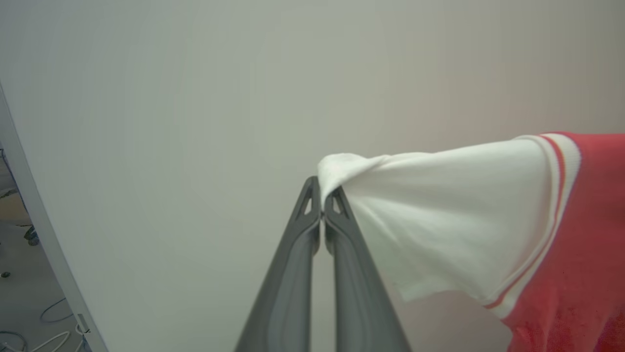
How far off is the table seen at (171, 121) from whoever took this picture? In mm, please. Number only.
304

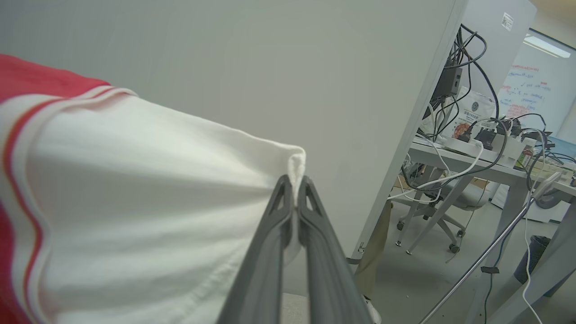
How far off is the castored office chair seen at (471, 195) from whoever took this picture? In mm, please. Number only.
1506

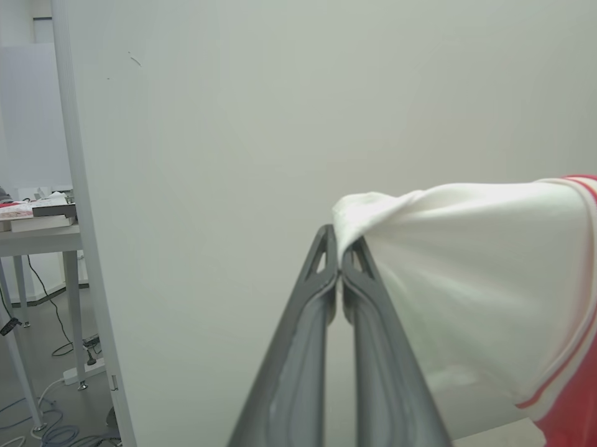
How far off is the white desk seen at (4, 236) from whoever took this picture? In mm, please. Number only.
648

